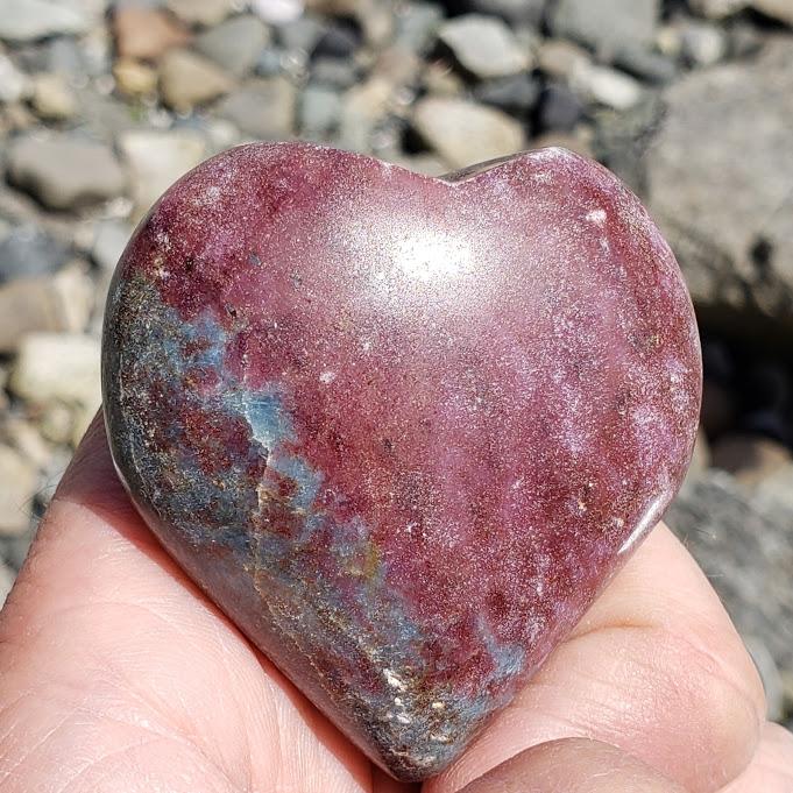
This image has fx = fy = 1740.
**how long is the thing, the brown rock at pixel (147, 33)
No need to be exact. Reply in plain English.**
In the real world, the longest dimension of the brown rock at pixel (147, 33) is about 42 mm.

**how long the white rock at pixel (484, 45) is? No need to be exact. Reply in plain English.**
Tip to tip, the white rock at pixel (484, 45) measures about 54 mm.

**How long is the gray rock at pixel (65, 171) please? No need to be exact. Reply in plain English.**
The actual length of the gray rock at pixel (65, 171) is close to 59 mm.

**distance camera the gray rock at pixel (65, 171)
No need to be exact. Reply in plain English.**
The image puts the gray rock at pixel (65, 171) at a depth of 858 mm.

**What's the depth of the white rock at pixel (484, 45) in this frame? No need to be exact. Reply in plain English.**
The camera is separated from the white rock at pixel (484, 45) by 993 mm.

